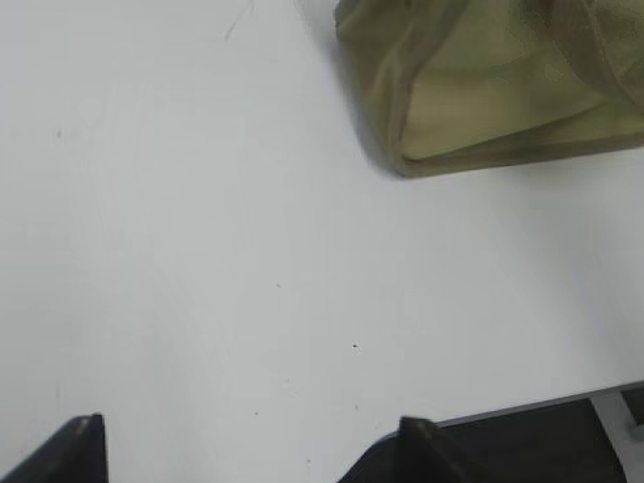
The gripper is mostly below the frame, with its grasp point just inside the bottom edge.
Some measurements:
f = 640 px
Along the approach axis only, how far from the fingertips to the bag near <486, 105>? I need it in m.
0.295 m
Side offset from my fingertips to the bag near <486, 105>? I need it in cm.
14.2 cm to the right
